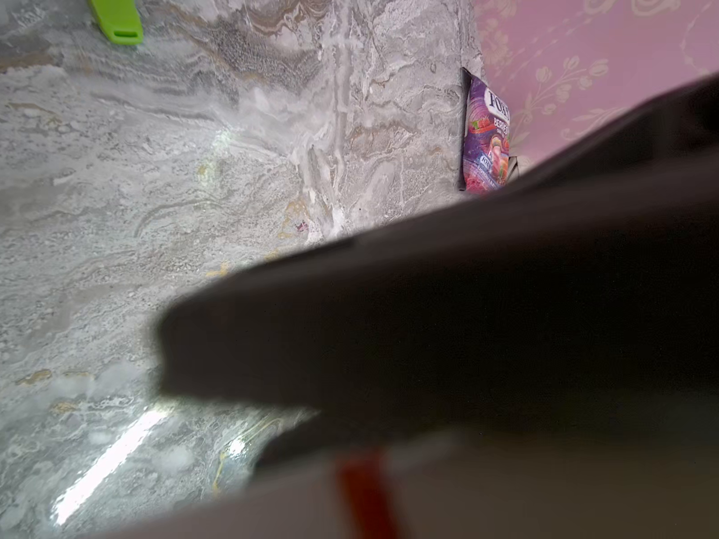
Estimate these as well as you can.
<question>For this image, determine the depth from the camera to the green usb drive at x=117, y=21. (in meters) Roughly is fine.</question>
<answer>~0.16 m</answer>
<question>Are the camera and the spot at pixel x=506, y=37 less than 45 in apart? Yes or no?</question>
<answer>yes</answer>
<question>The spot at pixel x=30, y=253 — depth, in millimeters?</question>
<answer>~153 mm</answer>
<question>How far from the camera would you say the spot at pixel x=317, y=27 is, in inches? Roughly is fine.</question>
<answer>~10 in</answer>
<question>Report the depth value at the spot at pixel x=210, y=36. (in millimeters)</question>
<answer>~197 mm</answer>
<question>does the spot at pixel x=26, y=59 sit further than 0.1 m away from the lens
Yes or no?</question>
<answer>yes</answer>
